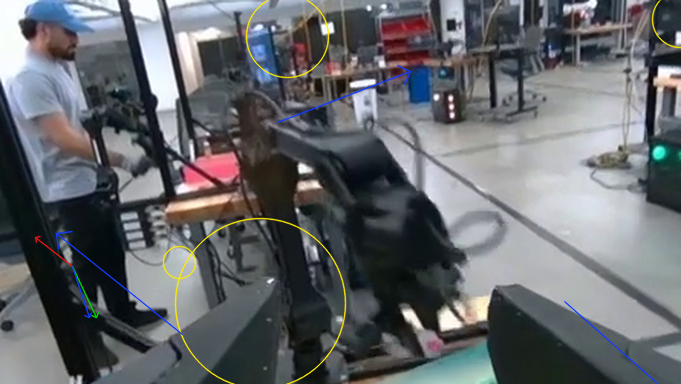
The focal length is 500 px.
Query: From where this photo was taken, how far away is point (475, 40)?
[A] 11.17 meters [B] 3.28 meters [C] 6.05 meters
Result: C
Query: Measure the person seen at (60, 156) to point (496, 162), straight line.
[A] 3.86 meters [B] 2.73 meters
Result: A
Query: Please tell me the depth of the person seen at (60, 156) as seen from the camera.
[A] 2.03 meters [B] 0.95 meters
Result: A
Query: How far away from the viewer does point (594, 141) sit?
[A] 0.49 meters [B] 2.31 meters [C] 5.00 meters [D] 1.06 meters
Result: C
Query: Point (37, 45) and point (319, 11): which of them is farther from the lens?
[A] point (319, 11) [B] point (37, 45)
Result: A
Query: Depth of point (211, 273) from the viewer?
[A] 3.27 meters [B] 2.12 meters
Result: B
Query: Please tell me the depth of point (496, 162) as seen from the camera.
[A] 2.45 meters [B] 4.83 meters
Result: B
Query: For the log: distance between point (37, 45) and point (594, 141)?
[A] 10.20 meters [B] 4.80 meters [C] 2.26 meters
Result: B
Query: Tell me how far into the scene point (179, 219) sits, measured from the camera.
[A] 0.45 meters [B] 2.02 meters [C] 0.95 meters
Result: B
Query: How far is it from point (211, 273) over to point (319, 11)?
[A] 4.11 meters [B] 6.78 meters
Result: A
